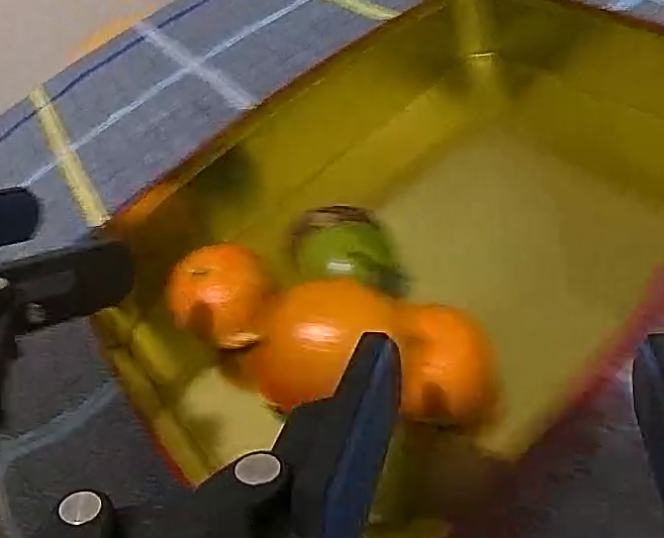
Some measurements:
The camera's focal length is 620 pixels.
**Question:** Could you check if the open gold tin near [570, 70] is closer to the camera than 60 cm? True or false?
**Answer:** true

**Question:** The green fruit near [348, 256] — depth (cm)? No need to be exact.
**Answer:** Somewhere near 19 cm.

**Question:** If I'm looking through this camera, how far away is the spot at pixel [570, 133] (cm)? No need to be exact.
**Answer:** I'd say 26 cm.

